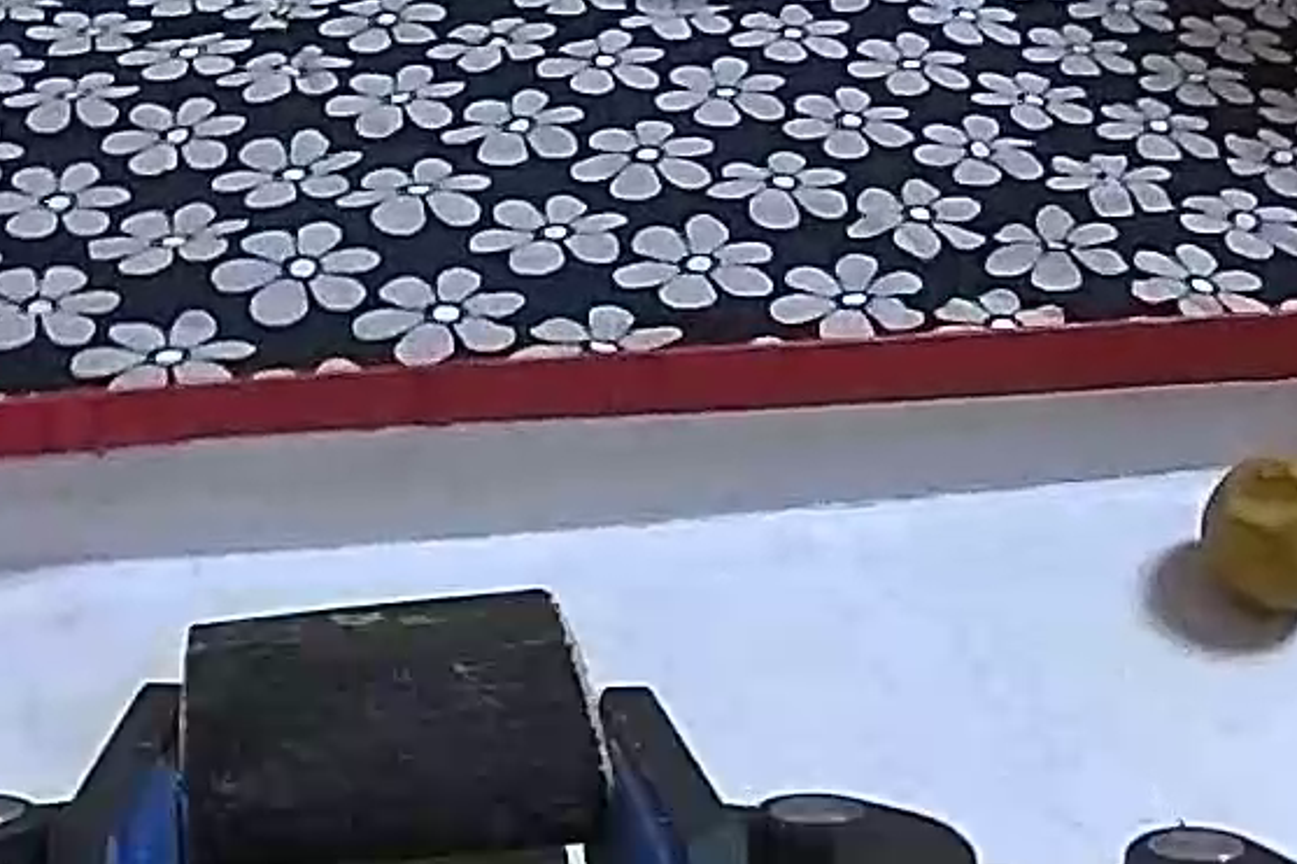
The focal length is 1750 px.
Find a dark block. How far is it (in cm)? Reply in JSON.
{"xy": [417, 730], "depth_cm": 13.4}
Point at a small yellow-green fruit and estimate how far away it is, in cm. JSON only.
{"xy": [1272, 529], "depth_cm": 27.8}
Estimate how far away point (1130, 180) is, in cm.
44.0
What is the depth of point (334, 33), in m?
0.532
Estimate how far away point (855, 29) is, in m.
0.521
